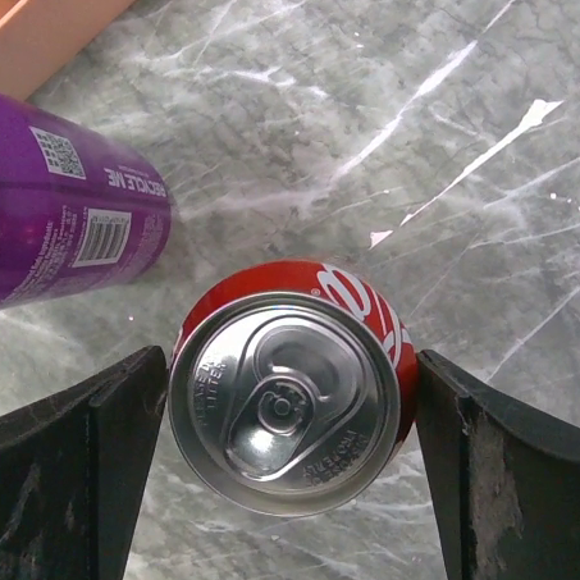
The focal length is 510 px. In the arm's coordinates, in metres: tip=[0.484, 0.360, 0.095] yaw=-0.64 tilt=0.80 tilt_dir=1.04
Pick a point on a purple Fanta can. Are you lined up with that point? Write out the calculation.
Purple Fanta can: pixel (18, 206)
Going straight down, the gripper lands at: (297, 352)
Error right in the image ≈ -0.068 m
Error up in the image ≈ 0.041 m
Image right, in the arm's axes = (cos(yaw), sin(yaw)) = (cos(-0.64), sin(-0.64)) = (0.802, -0.597)
Image up, in the arm's axes = (-sin(yaw), cos(yaw)) = (0.597, 0.802)
Move = error right × image right + error up × image up = -0.068 × (0.802, -0.597) + 0.041 × (0.597, 0.802) = (-0.030, 0.073) m
Goal = tip + move = (0.484, 0.360) + (-0.030, 0.073) = (0.454, 0.433) m
Length of the move = √((-0.030)² + 0.073²) = 0.079 m
Lined up (within 0.02 m)? 0.079 ≥ 0.02, so no
